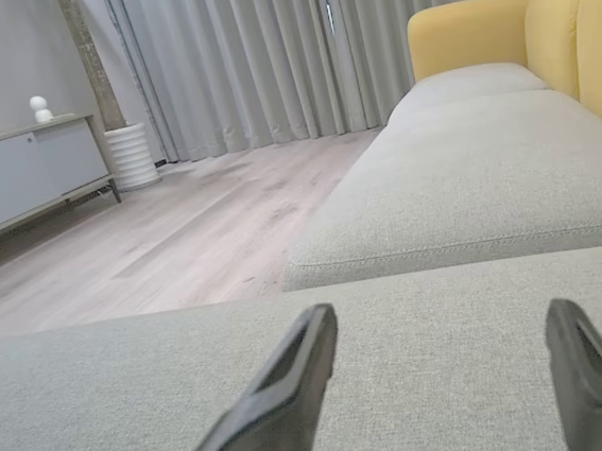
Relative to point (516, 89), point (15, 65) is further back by 1.7 m.
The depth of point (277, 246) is 1.8 m.
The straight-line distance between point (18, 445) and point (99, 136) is 3.0 m.
